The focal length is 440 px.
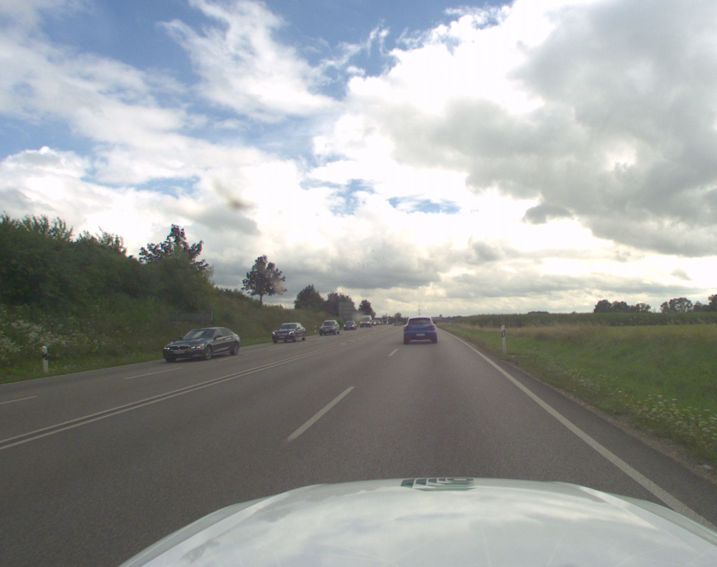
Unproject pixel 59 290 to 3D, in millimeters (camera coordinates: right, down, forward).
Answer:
(-14799, 469, 25509)

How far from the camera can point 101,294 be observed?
31392 millimetres

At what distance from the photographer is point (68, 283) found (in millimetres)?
25436

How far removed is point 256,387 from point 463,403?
5.28m

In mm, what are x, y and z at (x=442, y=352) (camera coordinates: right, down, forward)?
(3503, 2775, 17643)

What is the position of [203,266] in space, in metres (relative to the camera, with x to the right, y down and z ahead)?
(-12.53, -1.32, 40.16)

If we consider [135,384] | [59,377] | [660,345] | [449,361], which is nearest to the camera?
[660,345]

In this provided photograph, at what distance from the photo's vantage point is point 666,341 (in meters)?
10.1

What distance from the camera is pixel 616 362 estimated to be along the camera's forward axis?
35.3 ft

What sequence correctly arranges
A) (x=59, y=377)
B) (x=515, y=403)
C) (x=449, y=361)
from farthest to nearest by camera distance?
(x=59, y=377), (x=449, y=361), (x=515, y=403)

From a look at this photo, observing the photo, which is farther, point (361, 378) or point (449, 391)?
point (361, 378)

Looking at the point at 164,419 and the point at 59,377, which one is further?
the point at 59,377

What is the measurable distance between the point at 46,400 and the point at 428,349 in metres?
13.2

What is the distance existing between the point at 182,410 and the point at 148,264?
94.8ft

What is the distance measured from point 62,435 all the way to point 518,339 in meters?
22.5

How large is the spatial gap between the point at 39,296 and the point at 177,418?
21448 millimetres

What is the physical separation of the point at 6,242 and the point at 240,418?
21.6 meters

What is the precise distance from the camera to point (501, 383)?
352 inches

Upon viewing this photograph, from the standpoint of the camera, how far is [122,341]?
2663 cm

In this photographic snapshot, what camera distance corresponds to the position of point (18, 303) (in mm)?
24204

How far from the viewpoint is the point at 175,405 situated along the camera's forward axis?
891 centimetres

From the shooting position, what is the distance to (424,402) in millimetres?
7458

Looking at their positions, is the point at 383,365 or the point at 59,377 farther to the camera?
the point at 59,377
